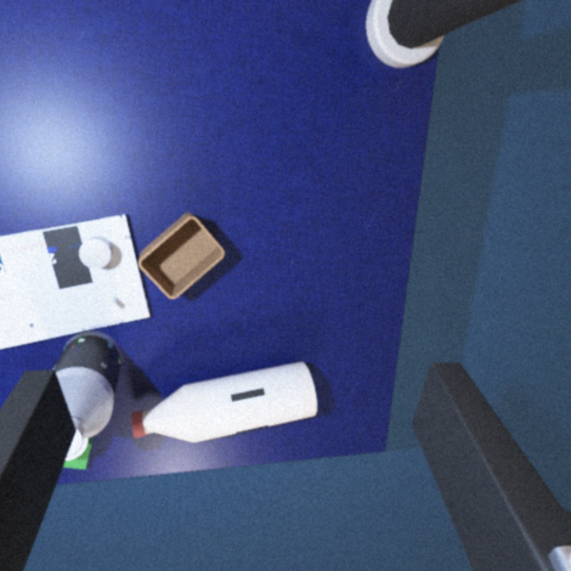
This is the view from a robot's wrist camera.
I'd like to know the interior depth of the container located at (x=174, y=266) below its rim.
5.0 cm

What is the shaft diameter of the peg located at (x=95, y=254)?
3.1 cm

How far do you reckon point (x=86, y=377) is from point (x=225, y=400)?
16.7 cm

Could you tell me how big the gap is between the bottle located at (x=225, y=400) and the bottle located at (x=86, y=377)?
4.0 cm

